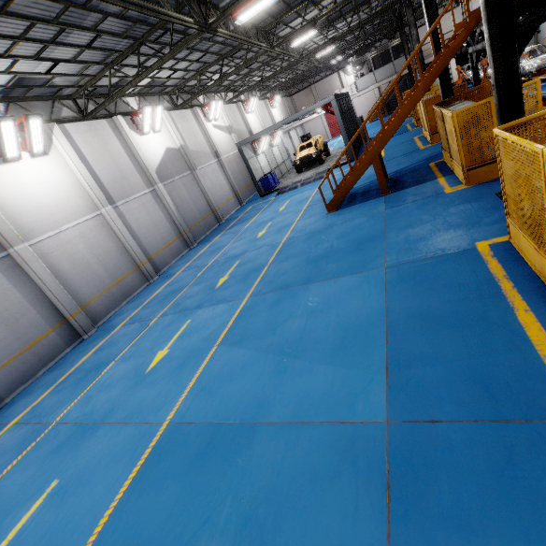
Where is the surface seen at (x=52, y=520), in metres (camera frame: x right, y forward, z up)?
(-3.48, 4.99, -3.91)

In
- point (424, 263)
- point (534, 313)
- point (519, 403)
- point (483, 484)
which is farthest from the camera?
point (424, 263)

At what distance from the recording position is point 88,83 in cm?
1339

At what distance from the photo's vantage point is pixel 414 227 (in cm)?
819

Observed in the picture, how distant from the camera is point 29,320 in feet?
35.7

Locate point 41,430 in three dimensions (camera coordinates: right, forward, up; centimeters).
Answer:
(-559, 757, -380)

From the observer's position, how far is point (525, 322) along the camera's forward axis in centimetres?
420

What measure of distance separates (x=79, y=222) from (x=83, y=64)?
625 centimetres

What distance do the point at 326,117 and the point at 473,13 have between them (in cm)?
4005

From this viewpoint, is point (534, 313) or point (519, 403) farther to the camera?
point (534, 313)

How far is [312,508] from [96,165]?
16.1 metres

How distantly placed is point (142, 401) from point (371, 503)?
5.25 meters

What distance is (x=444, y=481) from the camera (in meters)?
3.09

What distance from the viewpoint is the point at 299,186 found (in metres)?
21.2

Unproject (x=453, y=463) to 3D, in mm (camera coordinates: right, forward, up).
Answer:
(1931, 3189, -2020)

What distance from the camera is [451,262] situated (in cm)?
614

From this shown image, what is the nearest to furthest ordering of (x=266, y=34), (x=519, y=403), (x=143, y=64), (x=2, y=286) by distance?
(x=519, y=403)
(x=2, y=286)
(x=143, y=64)
(x=266, y=34)

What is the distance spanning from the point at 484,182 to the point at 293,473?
30.8 feet

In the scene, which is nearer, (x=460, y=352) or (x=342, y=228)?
(x=460, y=352)

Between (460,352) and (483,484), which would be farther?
(460,352)

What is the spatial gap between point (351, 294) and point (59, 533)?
6.37 metres

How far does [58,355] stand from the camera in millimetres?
11436

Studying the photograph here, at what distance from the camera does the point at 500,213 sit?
6.89 m
